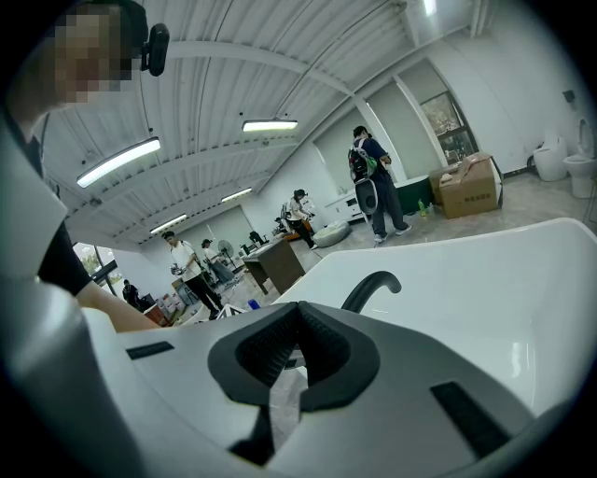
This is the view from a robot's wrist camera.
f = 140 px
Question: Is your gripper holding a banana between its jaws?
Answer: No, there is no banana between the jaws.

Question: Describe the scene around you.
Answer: You are in a large white room with a ribbed, sloping ceiling and bright strip lights, and a glossy white basin with a dark curved spout is just beyond your black-padded gripper. Several people are standing around the room, with a cardboard box, a desk and toilets also in view. Someone with a pixelated face is close by at the upper left.

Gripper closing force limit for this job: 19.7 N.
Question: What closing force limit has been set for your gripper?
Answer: 19.7 N

Question: Let me know the depth of the spot at (x=191, y=179). Answer in a sentence.
Answer: That's 2.72 meters.

Question: Give the depth of the spout located at (x=370, y=284) relative to the camera. Tell me briefly.
Answer: Approximately 0.18 meters.

Question: Compare the depth of the spot at (x=391, y=158) and the spot at (x=382, y=303). Which is farther? Answer in a sentence.
Answer: The spot at (x=391, y=158) is further.

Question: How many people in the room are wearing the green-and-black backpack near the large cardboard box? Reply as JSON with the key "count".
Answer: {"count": 1}

